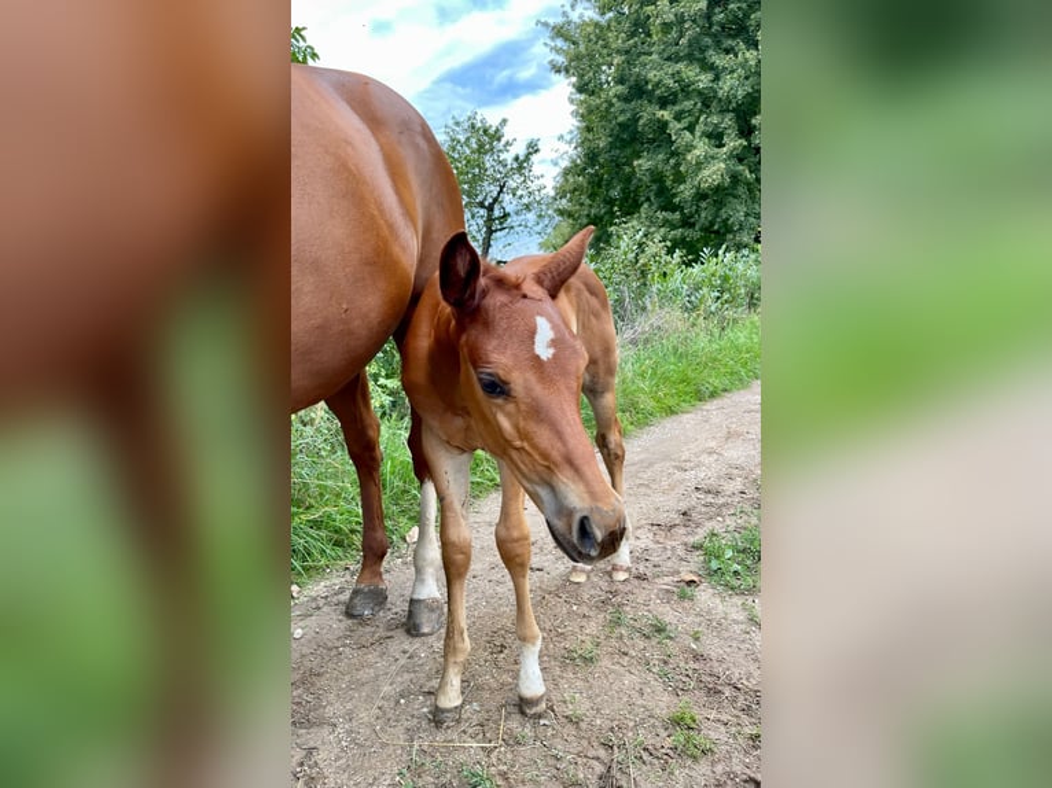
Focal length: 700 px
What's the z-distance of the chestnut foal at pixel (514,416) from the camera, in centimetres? 163.3 centimetres
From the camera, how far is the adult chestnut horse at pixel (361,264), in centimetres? 164.1 centimetres
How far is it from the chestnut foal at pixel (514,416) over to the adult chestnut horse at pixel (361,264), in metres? 0.502 metres
